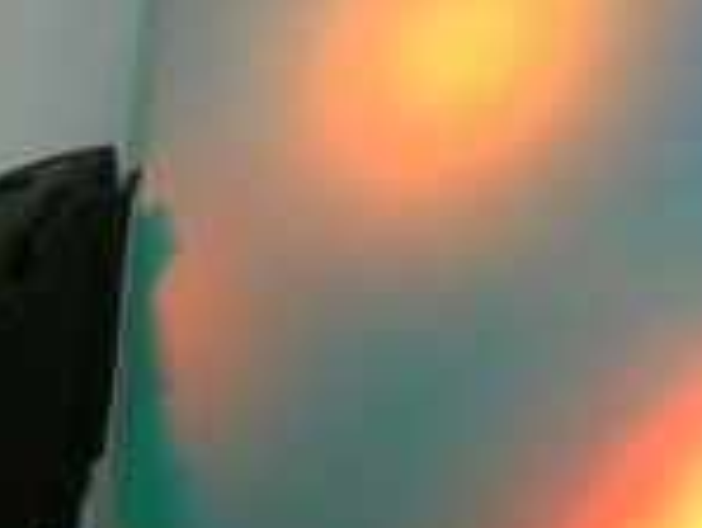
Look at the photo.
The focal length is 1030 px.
Query: How far from the camera would you say the iridescent phone case at (x=506, y=87) is? No need to be exact.
Result: approx. 10 cm
Query: Depth to the surface at (x=266, y=483), please. No need to be exact.
Result: approx. 10 cm
Query: I'd like the distance from the camera to the surface at (x=44, y=209). No need to be exact.
Result: approx. 9 cm
